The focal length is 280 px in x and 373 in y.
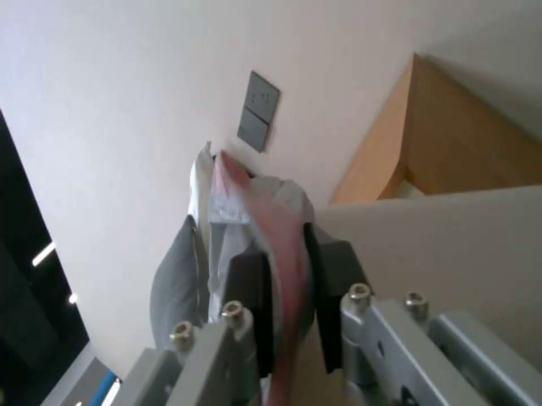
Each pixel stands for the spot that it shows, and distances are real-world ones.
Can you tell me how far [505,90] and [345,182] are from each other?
1.094ft

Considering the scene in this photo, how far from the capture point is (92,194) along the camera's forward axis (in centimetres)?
152.0

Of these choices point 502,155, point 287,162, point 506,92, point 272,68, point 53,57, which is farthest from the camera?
point 53,57

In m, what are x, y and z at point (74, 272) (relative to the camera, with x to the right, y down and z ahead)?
(-1.544, 0.378, 2.133)

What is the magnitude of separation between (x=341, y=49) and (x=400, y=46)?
0.398 feet

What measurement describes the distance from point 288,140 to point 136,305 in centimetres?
188.7

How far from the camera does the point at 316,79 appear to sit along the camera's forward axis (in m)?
0.683

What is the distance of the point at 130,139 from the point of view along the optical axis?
1127mm

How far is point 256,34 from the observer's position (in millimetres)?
694

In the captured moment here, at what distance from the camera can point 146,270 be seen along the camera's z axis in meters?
1.722

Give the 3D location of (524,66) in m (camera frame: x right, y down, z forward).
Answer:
(0.464, -0.195, 0.503)

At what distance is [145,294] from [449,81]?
6.505 feet

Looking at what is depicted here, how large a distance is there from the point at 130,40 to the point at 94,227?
1.188m

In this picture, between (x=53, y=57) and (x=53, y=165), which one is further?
(x=53, y=165)

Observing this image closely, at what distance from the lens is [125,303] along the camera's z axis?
7.282 feet

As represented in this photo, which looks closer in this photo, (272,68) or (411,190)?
(411,190)

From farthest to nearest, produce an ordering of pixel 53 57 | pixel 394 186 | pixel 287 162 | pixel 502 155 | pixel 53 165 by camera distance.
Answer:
pixel 53 165, pixel 53 57, pixel 287 162, pixel 502 155, pixel 394 186

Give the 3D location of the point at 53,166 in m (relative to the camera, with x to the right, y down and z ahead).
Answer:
(-1.251, -0.179, 1.564)

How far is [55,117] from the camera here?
1.300 meters

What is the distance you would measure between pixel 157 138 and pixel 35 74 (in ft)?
2.201

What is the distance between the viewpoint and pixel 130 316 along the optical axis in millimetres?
2325

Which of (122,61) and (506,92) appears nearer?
(506,92)

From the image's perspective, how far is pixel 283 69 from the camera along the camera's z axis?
2.324 feet
